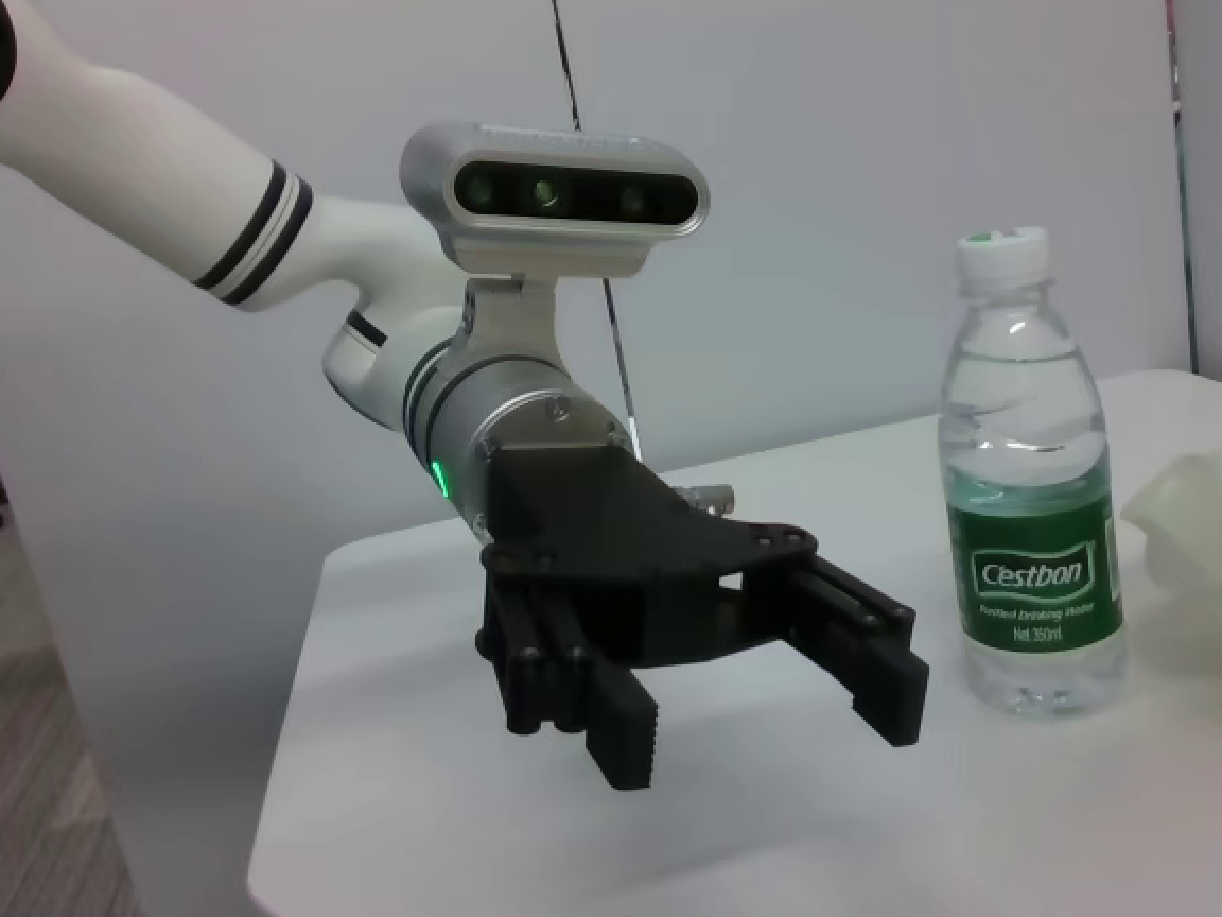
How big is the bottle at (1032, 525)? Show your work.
Physical size ≈ 18.0 cm
Endpoints: (996, 232), (1056, 716)
Apparent size = √((1056 − 996)² + (716 − 232)²) = 488 px
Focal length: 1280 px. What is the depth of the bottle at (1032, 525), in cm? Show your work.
Distance = focal length × physical size ÷ apparent size = 1280 × 18.0 ÷ 488 = 47.2 cm
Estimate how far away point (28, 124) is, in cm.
47.5
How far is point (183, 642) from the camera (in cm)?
86.9
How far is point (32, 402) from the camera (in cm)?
81.4
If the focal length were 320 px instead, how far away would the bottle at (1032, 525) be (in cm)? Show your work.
Distance = focal length × physical size ÷ apparent size = 320 × 18.0 ÷ 488 = 11.8 cm
